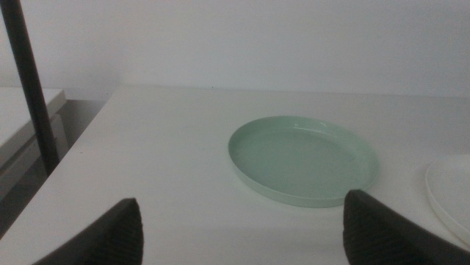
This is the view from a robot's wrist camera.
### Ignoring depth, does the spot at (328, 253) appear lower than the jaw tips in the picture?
Yes

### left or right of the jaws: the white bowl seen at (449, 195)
Right

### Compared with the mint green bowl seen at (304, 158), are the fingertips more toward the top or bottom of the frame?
Bottom

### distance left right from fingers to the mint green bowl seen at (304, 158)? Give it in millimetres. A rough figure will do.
86 mm right

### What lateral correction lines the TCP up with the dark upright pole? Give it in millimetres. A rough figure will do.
229 mm left

